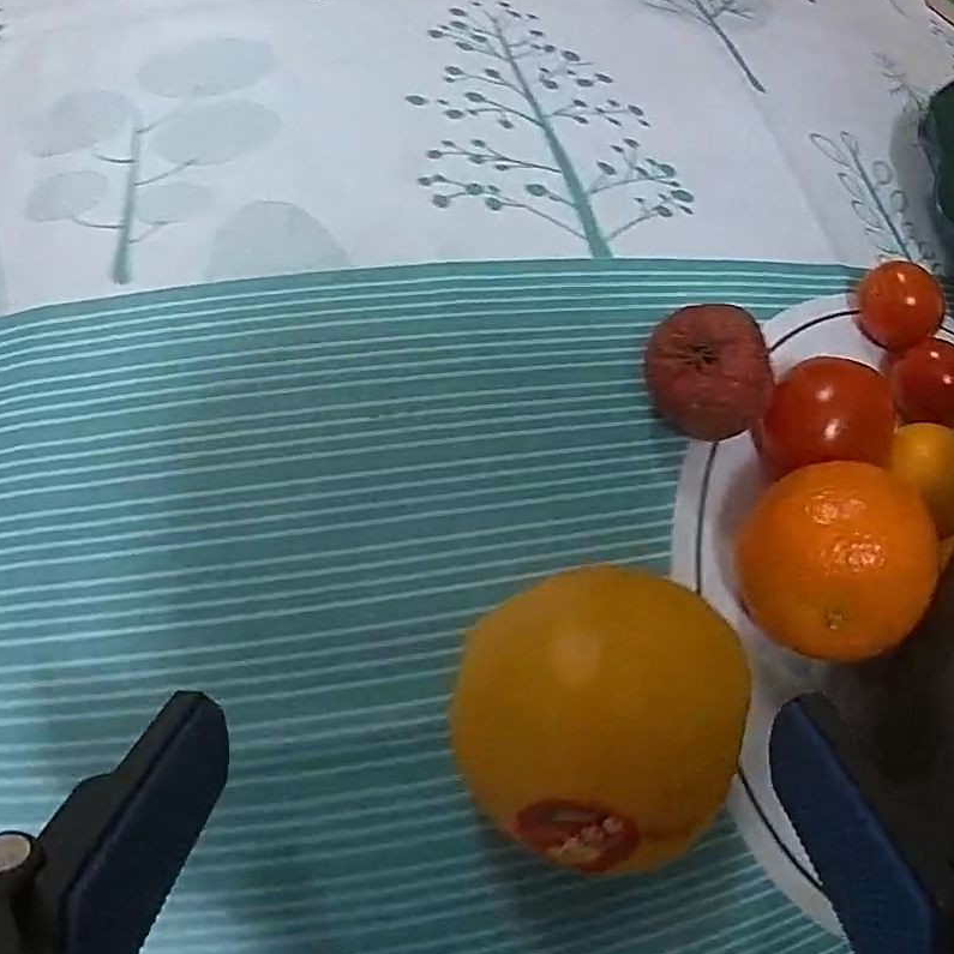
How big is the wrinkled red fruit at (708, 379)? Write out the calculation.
Physical span ≈ 3.2 cm
Edges: (694, 305), (721, 440)
Apparent span = √((721 - 694)² + (440 - 305)²) = 138 px
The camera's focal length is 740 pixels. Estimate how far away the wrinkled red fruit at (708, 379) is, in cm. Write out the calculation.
Distance = focal length · physical span / apparent span = 740 · 3.2 / 138 = 17.2 cm
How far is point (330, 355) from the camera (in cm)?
16.6
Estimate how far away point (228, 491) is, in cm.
15.1
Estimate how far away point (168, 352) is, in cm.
15.9
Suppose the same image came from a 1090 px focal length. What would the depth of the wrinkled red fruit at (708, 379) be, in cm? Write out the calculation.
Distance = focal length · physical span / apparent span = 1090 · 3.2 / 138 = 25.3 cm
